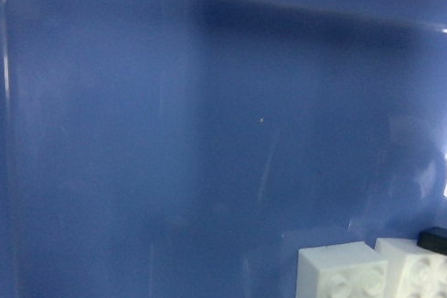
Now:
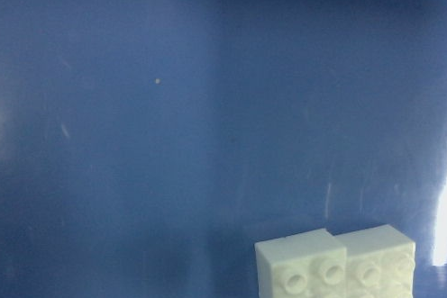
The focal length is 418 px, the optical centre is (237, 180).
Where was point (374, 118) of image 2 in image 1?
[432, 154]
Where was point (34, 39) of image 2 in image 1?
[145, 82]
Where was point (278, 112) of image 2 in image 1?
[350, 149]
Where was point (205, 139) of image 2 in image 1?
[284, 173]
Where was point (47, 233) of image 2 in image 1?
[138, 258]
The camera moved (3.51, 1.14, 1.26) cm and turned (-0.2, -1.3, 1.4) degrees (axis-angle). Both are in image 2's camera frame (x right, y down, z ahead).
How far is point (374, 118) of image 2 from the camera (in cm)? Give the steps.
In image 1: (432, 154)
Lens distortion: small
Corrected for the turn = (432, 154) rotated by (0.2, 1.3, -1.4) degrees = (443, 147)
Parallax in x = 443 - 374 = 69 px
Pixels from centre = 443 - 237 = 206 px
Depth = (focal length * move right - pixels from centre * move ahead) / parallax = (418 * 3.51 - 206 * 1.26) / 69 = (1467.18 - 259.56) / 69 = 1207.62 / 69 = 17.5 cm
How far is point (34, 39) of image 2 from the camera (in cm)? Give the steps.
In image 1: (145, 82)
Lens distortion: small
Corrected for the turn = (145, 82) rotated by (0.2, 1.3, -1.4) degrees = (152, 83)
Parallax in x = 152 - 34 = 118 px
Pixels from centre = 152 - 237 = -85 px
Depth = (focal length * move right - pixels from centre * move ahead) / parallax = (418 * 3.51 - (-85) * 1.26) / 118 = (1467.18 - (-107.1)) / 118 = 1574.28 / 118 = 13.3 cm
